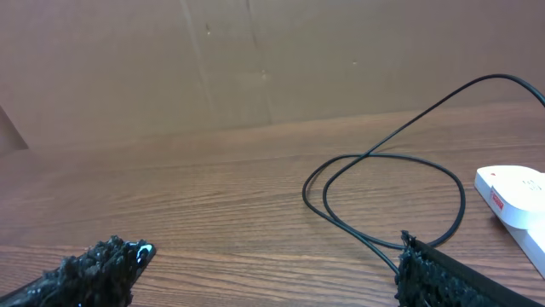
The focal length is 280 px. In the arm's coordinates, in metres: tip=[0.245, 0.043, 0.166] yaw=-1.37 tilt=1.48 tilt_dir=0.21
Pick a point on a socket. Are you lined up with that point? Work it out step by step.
Socket: pixel (511, 188)
Spot straight below the gripper: below the image
Error right in the image ≈ 0.214 m
Error up in the image ≈ 0.149 m
Image right, in the arm's axes = (cos(yaw), sin(yaw)) = (cos(-1.37), sin(-1.37)) = (0.199, -0.980)
Image up, in the arm's axes = (-sin(yaw), cos(yaw)) = (0.980, 0.199)
Move = error right * image right + error up * image up = 0.214 * (0.199, -0.980) + 0.149 * (0.980, 0.199) = (0.189, -0.180) m
New position = tip + move = (0.245, 0.043) + (0.189, -0.180) = (0.434, -0.137) m
Distance to move = sqrt(0.189^2 + (-0.180)^2) = 0.261 m
Lined up (within 0.02 m)? 0.261 >= 0.02, so no
